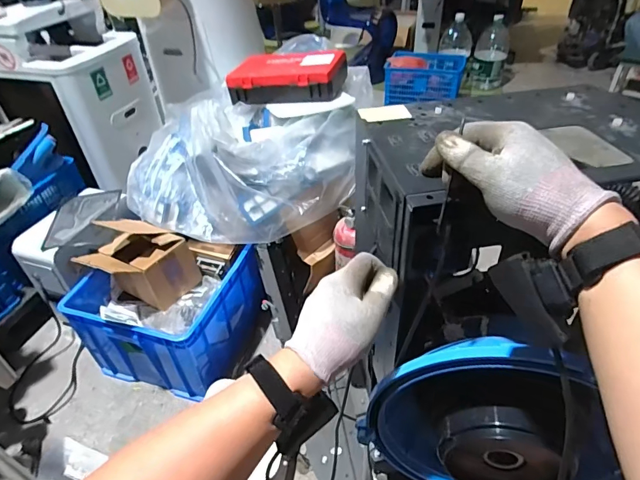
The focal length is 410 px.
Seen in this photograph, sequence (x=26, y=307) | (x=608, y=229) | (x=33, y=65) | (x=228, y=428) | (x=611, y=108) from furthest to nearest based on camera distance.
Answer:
(x=33, y=65) > (x=26, y=307) > (x=611, y=108) > (x=228, y=428) > (x=608, y=229)

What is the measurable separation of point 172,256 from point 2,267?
62.2cm

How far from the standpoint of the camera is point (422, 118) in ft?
1.624

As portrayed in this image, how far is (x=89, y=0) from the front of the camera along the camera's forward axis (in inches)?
67.04

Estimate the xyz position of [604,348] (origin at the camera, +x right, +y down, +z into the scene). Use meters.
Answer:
(0.180, 0.068, 0.262)

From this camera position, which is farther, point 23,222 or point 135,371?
point 23,222

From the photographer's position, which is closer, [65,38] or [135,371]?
[135,371]

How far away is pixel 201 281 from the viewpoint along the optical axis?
1248 millimetres

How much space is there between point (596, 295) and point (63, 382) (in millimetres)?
1459

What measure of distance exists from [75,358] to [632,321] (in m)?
1.499

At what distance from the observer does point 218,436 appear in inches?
13.93

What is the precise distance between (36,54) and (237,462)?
2018 millimetres

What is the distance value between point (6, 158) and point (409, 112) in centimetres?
153.4

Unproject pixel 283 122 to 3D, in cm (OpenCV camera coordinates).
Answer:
(-11.8, -38.5, 135.3)

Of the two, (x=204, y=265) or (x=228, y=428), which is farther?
(x=204, y=265)

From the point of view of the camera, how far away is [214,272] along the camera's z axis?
1256 mm

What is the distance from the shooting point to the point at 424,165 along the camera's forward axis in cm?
38.5

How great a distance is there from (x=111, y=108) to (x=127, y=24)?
2.548 feet

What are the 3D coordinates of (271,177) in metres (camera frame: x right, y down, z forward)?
(-0.137, -0.177, 1.177)

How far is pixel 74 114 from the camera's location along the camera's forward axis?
165.1 cm

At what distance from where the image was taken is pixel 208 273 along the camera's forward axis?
1252mm

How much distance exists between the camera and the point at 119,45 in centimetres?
168.4

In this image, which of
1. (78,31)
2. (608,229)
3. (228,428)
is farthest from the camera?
(78,31)
